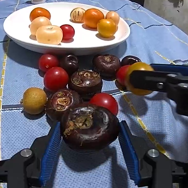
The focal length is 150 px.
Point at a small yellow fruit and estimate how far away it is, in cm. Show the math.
Position in the image: (33, 100)
Opposite edges: (34, 87), (34, 115)
Span in the image = 115 − 87 = 28 px
Actual span ≈ 2.9 cm
Depth = focal length × actual span ÷ span in the image = 150 × 2.9 ÷ 28 = 15.5 cm
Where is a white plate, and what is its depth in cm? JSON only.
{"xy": [67, 47], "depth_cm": 18.8}
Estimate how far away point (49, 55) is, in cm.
19.2
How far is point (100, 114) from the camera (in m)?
0.11
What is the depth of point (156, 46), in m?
0.31
